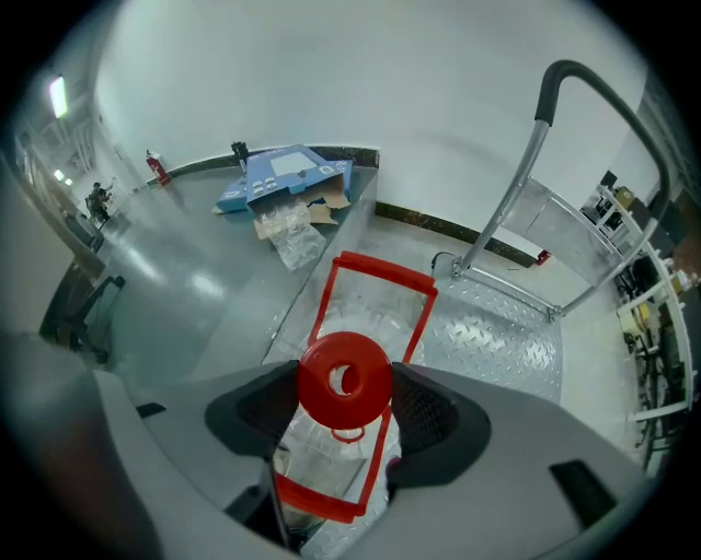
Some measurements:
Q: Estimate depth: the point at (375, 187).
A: approximately 28.5 in
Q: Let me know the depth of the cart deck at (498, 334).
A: approximately 14.6 in
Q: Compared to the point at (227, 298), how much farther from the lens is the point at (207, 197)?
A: approximately 11.8 in
